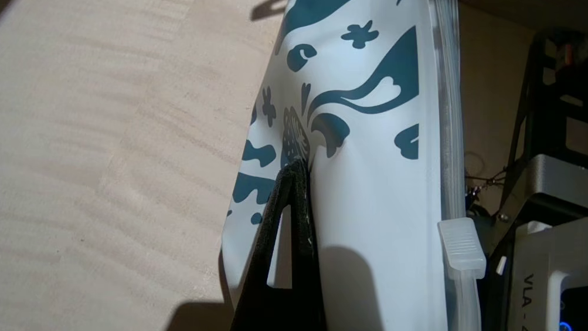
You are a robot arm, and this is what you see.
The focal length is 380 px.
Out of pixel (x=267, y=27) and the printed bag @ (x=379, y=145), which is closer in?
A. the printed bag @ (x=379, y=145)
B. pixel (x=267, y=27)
A
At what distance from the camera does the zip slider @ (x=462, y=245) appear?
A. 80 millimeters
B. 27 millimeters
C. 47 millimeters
A
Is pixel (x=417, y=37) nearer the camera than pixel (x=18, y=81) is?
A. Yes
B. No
A
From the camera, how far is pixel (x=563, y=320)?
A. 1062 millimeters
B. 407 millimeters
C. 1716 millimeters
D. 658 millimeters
B
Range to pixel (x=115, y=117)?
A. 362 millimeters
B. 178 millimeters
B
